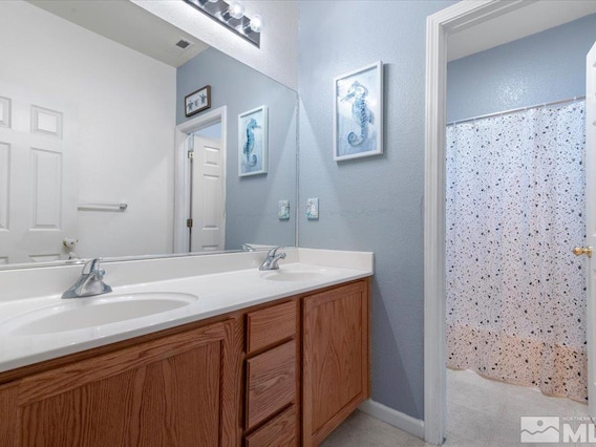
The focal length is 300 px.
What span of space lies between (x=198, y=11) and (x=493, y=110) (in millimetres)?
2152

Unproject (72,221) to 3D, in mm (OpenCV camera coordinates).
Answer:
(-768, -5, 1018)

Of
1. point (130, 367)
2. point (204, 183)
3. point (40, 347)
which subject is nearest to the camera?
point (40, 347)

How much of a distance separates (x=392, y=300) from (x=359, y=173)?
68 centimetres

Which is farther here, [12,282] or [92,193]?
[92,193]

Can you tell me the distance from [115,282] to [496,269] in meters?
2.29

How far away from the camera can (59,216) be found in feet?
3.24

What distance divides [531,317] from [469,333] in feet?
1.29

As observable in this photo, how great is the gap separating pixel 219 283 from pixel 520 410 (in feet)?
5.82

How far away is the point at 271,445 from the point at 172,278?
72 centimetres

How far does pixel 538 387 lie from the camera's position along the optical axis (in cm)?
190

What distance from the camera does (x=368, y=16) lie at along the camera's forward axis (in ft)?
5.32

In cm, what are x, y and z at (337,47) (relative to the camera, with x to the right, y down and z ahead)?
(23, -102, 175)

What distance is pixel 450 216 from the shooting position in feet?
7.61

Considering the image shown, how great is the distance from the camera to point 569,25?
2.08 metres

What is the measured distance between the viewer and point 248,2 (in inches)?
63.7

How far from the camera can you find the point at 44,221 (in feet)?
3.14

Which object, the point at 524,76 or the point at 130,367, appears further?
the point at 524,76

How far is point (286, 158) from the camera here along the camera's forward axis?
1.90m

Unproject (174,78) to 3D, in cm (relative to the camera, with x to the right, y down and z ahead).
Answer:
(-53, -62, 128)

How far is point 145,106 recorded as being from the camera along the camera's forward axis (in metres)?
1.21

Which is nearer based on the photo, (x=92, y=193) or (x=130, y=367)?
(x=130, y=367)

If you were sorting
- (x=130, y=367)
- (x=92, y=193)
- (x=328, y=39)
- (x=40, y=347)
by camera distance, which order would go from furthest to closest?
(x=328, y=39) > (x=92, y=193) > (x=130, y=367) > (x=40, y=347)
